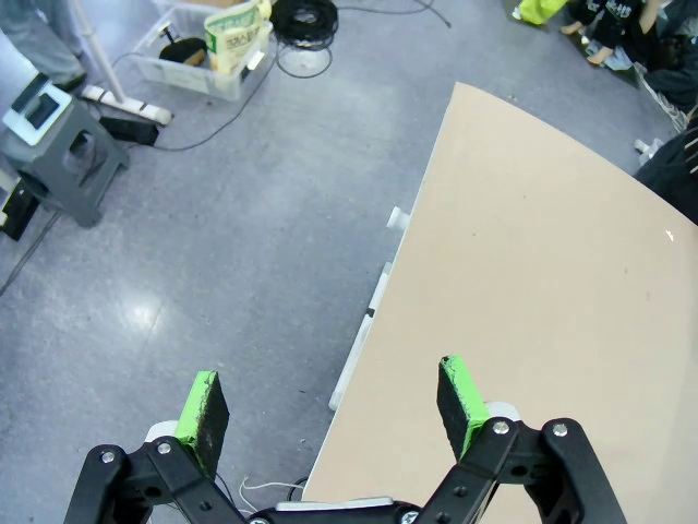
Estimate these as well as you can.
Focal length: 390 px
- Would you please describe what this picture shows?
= A black gripper with green-edged fingertips is held over a bare tan tabletop and a grey floor, with a stool, a plastic bin and cables in the background.
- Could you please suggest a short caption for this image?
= Gripper view of a workspace
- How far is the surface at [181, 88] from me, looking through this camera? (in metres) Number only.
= 1.54
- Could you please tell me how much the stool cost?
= I can't tell what the stool cost from this photo.
